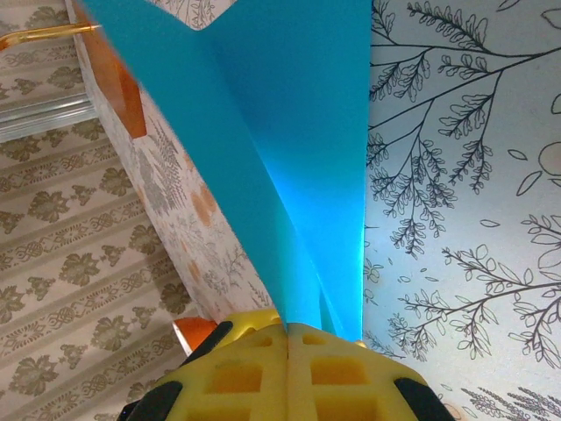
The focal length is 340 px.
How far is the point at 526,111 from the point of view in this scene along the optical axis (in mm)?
86

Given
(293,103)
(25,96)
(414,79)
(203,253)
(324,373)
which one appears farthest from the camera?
(25,96)

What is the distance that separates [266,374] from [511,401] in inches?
4.56

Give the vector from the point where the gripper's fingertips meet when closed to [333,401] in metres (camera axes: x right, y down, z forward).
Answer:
(0.007, -0.003, -0.035)

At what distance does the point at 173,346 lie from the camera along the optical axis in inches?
27.46

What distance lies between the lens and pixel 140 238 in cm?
72.9

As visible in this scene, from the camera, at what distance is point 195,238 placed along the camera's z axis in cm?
43.2

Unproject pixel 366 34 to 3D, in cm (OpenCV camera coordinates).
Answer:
(2.8, -5.9, 11.3)

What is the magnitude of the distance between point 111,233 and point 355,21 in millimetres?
716

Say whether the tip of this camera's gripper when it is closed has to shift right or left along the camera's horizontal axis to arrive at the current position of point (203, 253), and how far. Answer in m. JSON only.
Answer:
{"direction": "left", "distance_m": 0.100}

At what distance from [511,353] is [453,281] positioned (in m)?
0.030

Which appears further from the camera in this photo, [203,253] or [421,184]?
[203,253]

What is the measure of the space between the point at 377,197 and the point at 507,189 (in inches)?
2.01

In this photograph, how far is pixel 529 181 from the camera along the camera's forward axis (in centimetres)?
9.2

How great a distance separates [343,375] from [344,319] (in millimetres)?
113

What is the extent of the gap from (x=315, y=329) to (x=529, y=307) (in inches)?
2.86

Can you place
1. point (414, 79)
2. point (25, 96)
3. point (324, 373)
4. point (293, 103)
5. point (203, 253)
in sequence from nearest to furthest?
point (324, 373)
point (414, 79)
point (293, 103)
point (203, 253)
point (25, 96)

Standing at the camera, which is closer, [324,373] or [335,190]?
[324,373]

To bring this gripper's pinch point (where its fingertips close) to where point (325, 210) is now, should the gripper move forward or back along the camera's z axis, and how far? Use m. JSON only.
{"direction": "forward", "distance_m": 0.059}

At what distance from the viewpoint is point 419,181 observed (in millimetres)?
121

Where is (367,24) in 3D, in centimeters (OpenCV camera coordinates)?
(2.8, -6.1, 11.2)

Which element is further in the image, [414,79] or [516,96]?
[414,79]

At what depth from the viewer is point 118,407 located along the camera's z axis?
63.5 cm

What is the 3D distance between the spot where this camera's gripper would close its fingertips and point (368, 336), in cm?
11.5

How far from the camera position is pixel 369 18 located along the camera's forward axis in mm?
110

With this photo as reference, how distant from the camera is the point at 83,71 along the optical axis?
624 millimetres

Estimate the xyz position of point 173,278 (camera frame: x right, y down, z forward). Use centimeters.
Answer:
(-23.4, 14.6, 73.3)
